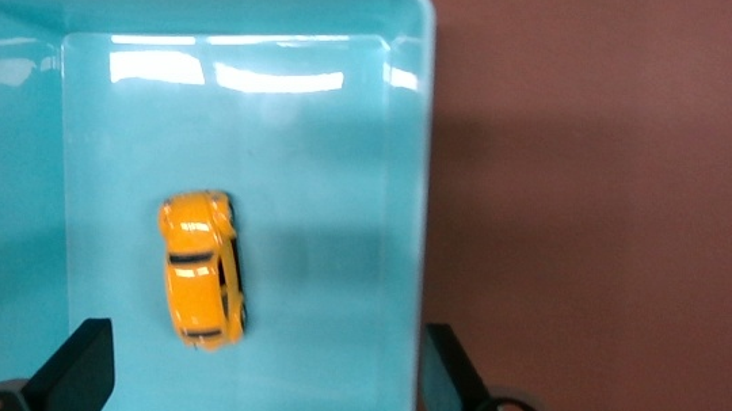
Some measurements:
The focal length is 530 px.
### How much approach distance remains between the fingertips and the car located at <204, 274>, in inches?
6.3

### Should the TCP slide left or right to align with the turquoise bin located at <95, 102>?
left

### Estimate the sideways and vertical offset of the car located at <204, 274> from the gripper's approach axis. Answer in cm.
5.1 to the left, 2.6 down

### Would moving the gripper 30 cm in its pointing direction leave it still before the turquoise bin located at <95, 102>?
no

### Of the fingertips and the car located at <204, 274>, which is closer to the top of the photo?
the car located at <204, 274>

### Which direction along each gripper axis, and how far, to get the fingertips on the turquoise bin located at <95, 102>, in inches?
5.2 to the left, 3.2 up, 8.1 forward

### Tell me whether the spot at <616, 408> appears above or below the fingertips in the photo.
below

